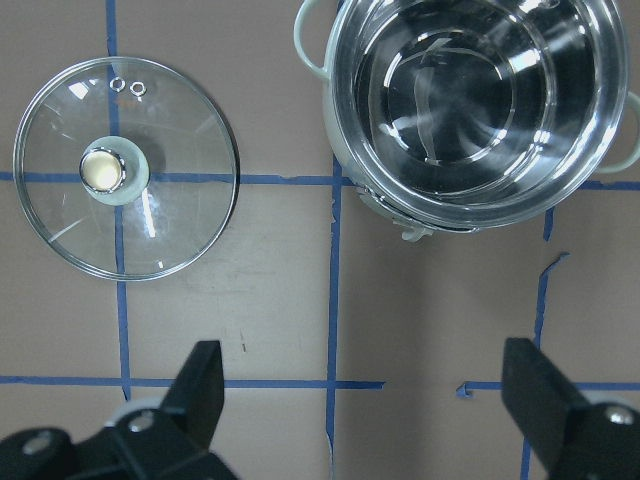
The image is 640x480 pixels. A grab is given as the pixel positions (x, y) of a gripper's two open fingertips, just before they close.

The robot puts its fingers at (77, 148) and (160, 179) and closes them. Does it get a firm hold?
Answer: Yes

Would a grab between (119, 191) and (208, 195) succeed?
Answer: No

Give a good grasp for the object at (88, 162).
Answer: [[76, 158], [161, 186]]

